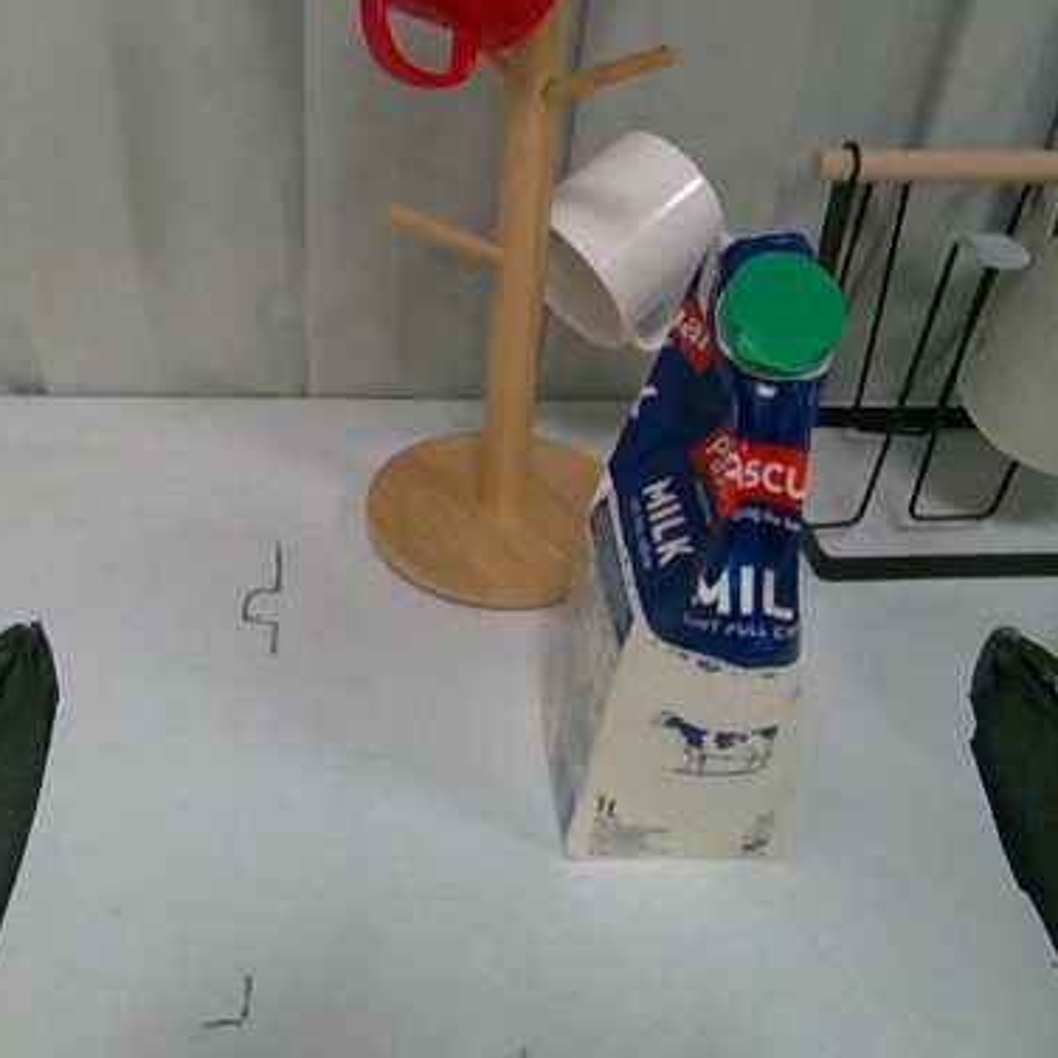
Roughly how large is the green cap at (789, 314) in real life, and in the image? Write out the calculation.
Actual size ≈ 3.0 cm
Opposite edges: (723, 293), (841, 332)
Size in the image = sqrt((841 - 723)^2 + (332 - 293)^2) = 124 px
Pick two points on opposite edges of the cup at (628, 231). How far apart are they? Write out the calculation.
Actual size ≈ 9.1 cm
Opposite edges: (576, 328), (674, 148)
Size in the image = sqrt((674 - 576)^2 + (328 - 148)^2) = 205 px
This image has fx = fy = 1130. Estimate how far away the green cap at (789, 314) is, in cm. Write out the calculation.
Distance from the camera = focal length * actual size / size in the image = 1130 * 3.0 / 124 = 27.3 cm
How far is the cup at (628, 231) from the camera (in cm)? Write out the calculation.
Distance from the camera = focal length * actual size / size in the image = 1130 * 9.1 / 205 = 50.2 cm
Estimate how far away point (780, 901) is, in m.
0.369
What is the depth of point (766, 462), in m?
0.292
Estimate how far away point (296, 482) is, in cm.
56.8
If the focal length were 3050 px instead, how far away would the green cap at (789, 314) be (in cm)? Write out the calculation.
Distance from the camera = focal length * actual size / size in the image = 3050 * 3.0 / 124 = 73.8 cm
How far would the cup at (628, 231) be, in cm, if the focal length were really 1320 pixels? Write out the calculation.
Distance from the camera = focal length * actual size / size in the image = 1320 * 9.1 / 205 = 58.6 cm
